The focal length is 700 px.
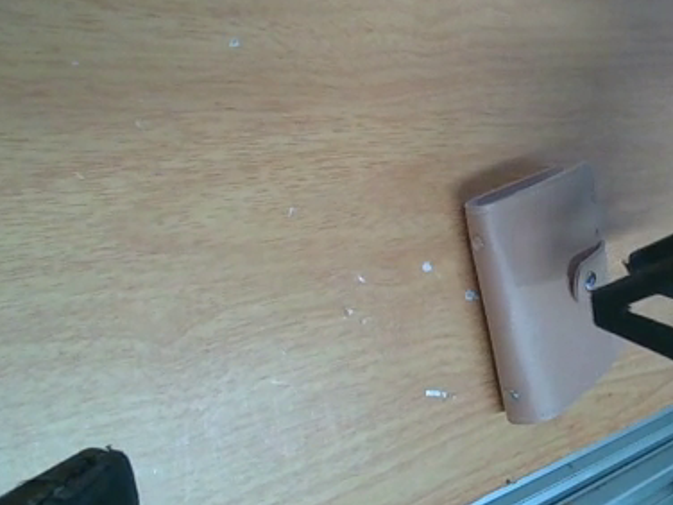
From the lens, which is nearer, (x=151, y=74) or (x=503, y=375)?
(x=151, y=74)

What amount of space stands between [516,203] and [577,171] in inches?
1.85

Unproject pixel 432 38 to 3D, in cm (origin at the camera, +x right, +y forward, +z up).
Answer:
(4.0, 28.8, 8.9)

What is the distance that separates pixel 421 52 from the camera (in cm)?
28.5

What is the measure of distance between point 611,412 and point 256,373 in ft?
0.73

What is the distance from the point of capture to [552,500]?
356 mm

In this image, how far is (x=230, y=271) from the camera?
0.25 meters

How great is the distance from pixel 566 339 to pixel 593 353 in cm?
2.5

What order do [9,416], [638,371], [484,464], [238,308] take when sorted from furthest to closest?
[638,371] → [484,464] → [238,308] → [9,416]

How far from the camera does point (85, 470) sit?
88 mm

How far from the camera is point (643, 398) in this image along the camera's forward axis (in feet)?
1.29

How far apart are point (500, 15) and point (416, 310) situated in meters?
0.14

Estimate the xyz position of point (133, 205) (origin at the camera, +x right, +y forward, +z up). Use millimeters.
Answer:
(-63, 227, 15)

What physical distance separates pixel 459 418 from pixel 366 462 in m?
0.05

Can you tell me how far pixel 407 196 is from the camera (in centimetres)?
28.6

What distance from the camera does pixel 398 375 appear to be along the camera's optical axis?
0.29m

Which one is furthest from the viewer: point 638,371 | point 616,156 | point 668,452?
point 668,452

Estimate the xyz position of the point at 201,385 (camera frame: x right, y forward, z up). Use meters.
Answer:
(-0.045, 0.244, -0.045)

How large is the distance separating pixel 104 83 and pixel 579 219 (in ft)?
0.69

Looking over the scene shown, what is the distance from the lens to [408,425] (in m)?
0.29

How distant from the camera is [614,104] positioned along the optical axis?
1.175 feet

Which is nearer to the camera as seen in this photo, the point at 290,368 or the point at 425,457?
the point at 290,368

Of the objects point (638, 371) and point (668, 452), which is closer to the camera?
point (638, 371)
